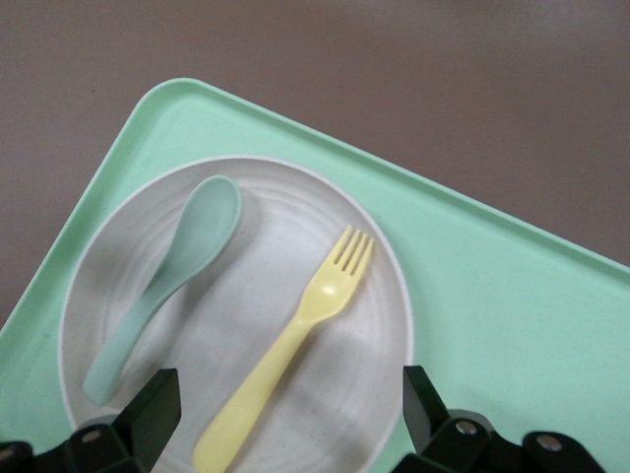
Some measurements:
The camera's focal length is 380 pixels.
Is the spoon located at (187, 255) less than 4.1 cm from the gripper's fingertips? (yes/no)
No.
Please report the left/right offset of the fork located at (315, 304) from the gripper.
Right: 1.0 cm.
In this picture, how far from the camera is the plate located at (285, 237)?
23.7 cm.
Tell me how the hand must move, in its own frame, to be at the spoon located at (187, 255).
Left: 6.5 cm, up: 4.2 cm and forward: 6.7 cm.
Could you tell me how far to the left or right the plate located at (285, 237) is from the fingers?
Left: 0.8 cm.
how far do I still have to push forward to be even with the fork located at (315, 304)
5.4 cm.
